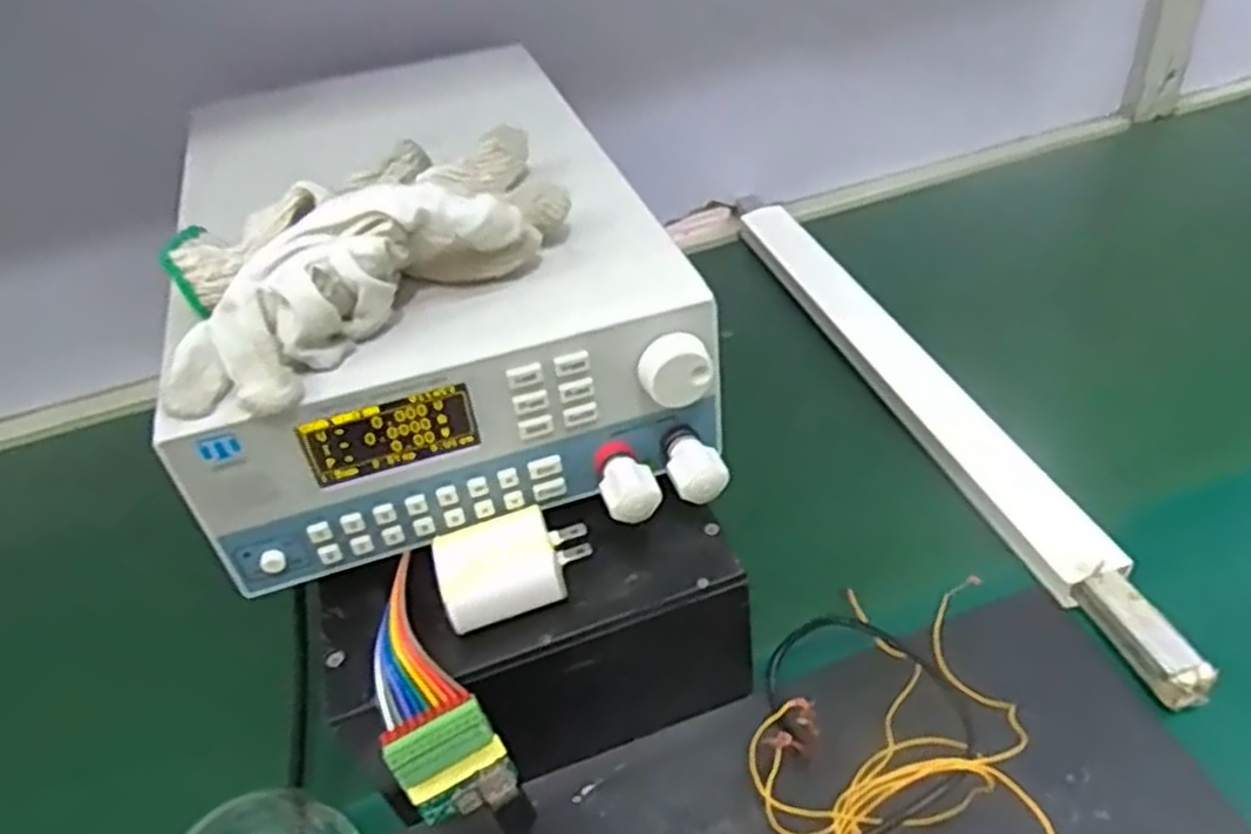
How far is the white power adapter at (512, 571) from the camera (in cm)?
37.8
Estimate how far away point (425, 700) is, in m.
0.351
